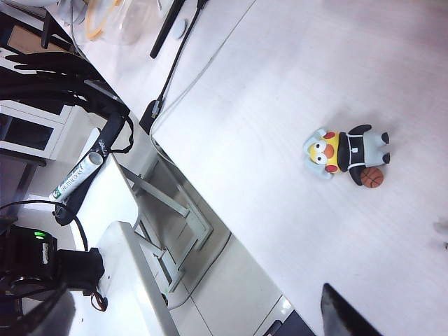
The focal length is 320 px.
Input: Does the blue-headed doll located at (344,151) lie left or right of the jaws?
Output: To bring the tool in line with the blue-headed doll located at (344,151), nudge it right.
Input: Determine if the end effector, advanced 30 centimetres along its pointing direction, would still be short of the blue-headed doll located at (344,151).
Output: No
